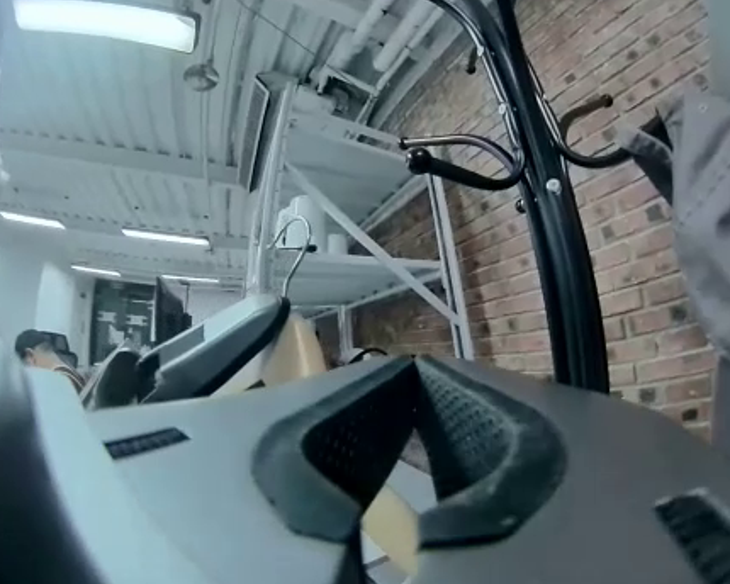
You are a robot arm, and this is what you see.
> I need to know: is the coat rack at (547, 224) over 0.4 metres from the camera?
no
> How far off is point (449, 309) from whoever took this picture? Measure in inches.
approximately 31.7 inches
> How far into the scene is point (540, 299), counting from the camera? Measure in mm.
approximately 647 millimetres
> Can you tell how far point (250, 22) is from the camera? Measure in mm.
approximately 978 millimetres
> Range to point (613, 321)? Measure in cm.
approximately 46.6 centimetres
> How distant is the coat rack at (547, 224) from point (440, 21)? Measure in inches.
approximately 59.1 inches
